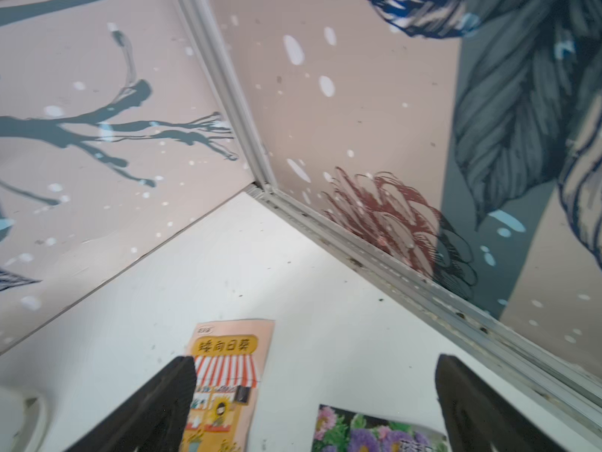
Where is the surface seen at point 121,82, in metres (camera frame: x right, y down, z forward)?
(-0.322, -0.240, 0.467)

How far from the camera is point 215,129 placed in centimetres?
59.4

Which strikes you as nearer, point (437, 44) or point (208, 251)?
point (437, 44)

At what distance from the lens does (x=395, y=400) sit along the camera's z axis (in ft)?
0.780

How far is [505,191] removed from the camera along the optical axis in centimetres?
24.3

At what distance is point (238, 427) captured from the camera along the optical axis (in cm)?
25.6

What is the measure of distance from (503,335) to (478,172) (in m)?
0.183

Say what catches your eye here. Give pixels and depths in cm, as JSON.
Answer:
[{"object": "striped awning", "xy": [231, 376], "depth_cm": 29.4}]

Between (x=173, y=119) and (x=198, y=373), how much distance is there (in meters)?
0.458

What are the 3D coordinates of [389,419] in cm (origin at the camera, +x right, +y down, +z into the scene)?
(8.1, 16.4, 22.9)

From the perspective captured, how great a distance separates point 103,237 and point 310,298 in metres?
0.452

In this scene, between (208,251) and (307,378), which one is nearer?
(307,378)

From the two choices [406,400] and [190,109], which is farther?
[190,109]

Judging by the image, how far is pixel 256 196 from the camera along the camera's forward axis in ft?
1.999

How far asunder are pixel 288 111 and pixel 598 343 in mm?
489

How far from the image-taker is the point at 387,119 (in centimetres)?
30.2

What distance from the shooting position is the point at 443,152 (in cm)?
27.0

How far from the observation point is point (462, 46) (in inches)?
8.18
